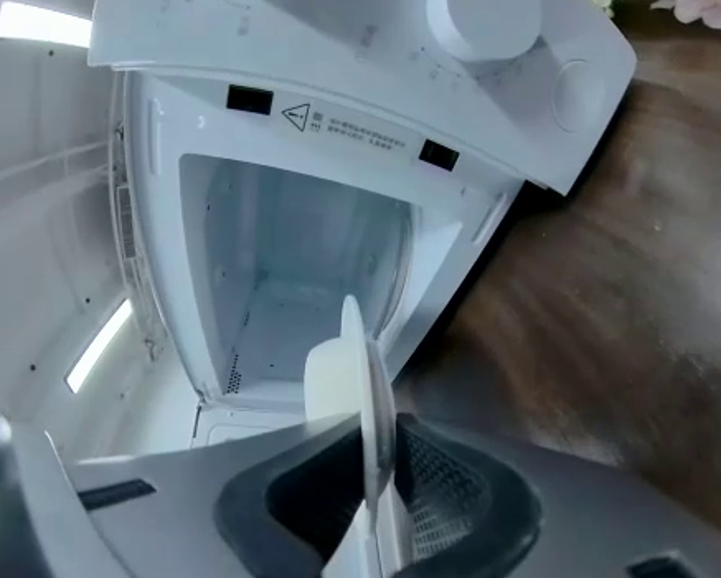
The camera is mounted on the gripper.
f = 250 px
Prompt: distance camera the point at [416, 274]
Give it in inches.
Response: That's 8.7 inches.

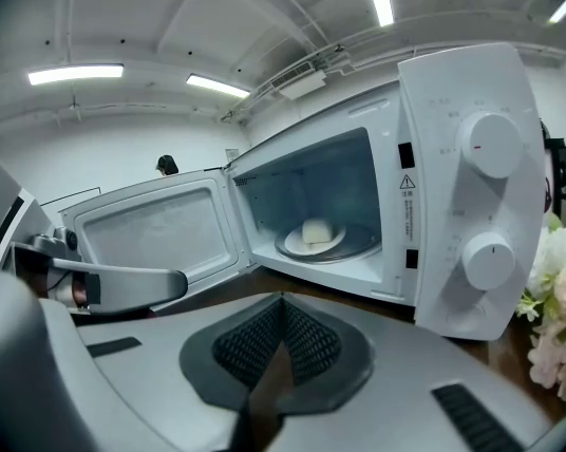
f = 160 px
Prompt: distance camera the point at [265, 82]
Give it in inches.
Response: That's 101.9 inches.

